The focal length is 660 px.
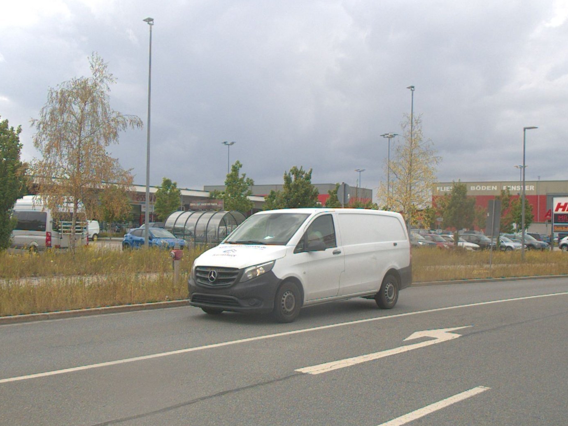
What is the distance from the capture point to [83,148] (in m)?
19.6

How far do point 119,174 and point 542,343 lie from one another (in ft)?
46.8

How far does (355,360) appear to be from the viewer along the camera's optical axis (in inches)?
300

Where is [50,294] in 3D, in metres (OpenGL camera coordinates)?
(-4.25, -1.42, -11.91)

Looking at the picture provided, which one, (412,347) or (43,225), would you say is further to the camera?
(43,225)

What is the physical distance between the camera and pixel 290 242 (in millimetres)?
11342

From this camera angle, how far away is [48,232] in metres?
26.6

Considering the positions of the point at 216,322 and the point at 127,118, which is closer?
the point at 216,322

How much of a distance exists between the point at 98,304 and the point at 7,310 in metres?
1.77

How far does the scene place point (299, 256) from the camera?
36.7 ft

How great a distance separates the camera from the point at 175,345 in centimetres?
830

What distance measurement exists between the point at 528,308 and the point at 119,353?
29.1 ft

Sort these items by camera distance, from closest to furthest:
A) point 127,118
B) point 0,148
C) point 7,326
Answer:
1. point 7,326
2. point 127,118
3. point 0,148

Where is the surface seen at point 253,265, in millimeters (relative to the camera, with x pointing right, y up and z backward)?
(-508, -835, -11020)

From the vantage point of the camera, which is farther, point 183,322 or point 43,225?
point 43,225

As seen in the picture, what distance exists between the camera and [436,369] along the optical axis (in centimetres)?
716

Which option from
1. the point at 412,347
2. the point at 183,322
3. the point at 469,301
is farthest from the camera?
the point at 469,301

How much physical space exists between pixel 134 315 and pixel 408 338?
185 inches

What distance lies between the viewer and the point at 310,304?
11315 mm

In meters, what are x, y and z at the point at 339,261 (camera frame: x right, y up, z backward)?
(0.99, -0.83, -11.90)

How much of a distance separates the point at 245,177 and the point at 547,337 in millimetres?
43913

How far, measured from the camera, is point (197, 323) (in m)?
10.4

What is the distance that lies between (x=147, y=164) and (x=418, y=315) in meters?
20.3
